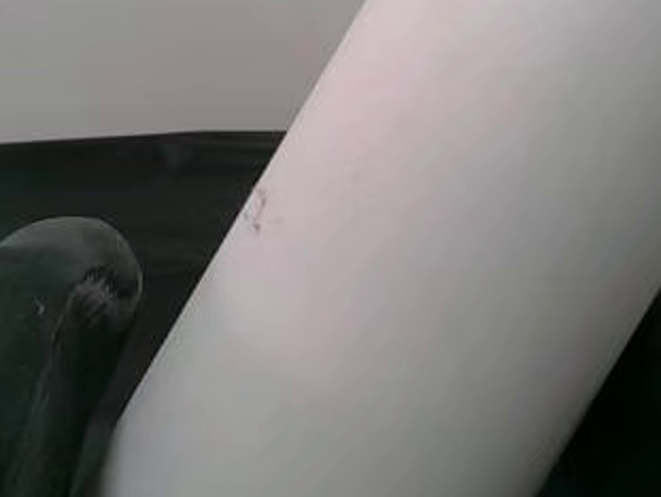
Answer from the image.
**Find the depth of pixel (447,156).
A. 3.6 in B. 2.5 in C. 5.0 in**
B

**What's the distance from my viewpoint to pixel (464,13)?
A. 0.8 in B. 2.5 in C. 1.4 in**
B

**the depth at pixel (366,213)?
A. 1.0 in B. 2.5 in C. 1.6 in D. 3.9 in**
B

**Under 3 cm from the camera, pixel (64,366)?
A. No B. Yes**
A

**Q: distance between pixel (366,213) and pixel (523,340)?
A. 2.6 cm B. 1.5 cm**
B

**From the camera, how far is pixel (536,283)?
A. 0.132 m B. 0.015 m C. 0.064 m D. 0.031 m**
C

